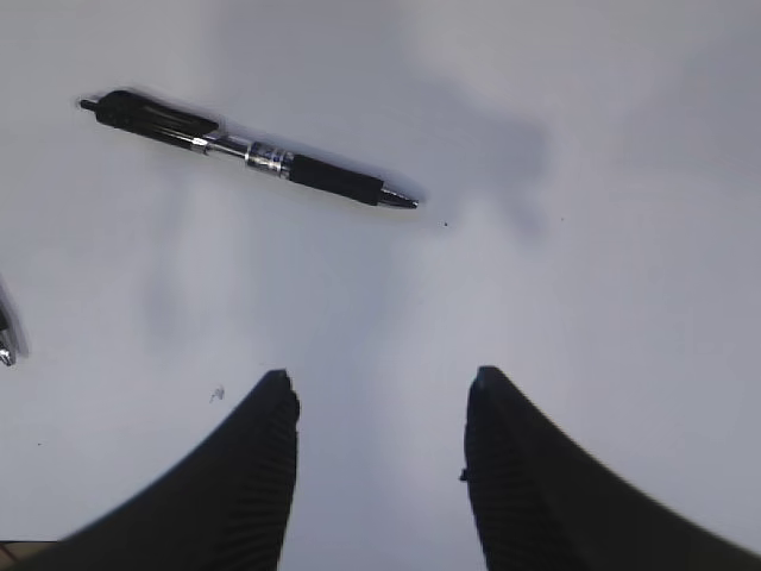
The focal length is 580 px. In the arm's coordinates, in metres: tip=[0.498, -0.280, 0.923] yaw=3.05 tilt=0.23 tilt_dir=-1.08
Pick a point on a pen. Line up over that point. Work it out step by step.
Pen: at (123, 110)
Going straight down, the gripper lands at: (411, 250)
Gap right in the picture ≈ -0.120 m
Gap up in the picture ≈ 0.057 m
Picture right, in the arm's axes = (cos(yaw), sin(yaw)) = (cos(3.05), sin(3.05)) = (-0.996, 0.091)
Picture up, in the arm's axes = (-sin(yaw), cos(yaw)) = (-0.091, -0.996)
Move = gap right × picture right + gap up × picture up = -0.120 × (-0.996, 0.091) + 0.057 × (-0.091, -0.996) = (0.114, -0.068) m
Target = tip + move = (0.498, -0.280) + (0.114, -0.068) = (0.612, -0.348) m
Length of the move = √(0.114² + (-0.068)²) = 0.133 m
Lined up before the move (within 0.02 m)? 0.133 ≥ 0.02, so no
